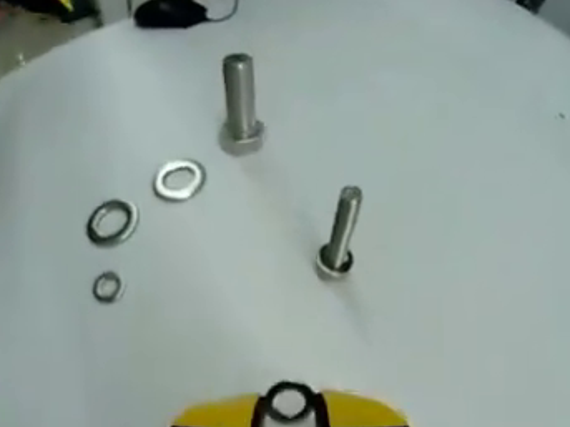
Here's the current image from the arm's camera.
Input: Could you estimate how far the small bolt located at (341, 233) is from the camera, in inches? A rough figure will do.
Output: 6 in
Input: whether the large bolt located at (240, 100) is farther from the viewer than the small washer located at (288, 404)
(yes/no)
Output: yes
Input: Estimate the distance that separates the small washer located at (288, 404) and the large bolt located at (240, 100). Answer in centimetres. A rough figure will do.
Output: 18 cm
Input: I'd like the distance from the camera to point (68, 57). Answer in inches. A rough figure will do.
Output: 15 in
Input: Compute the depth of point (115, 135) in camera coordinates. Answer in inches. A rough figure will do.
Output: 10 in
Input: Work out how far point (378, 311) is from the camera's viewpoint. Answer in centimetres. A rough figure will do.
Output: 18 cm
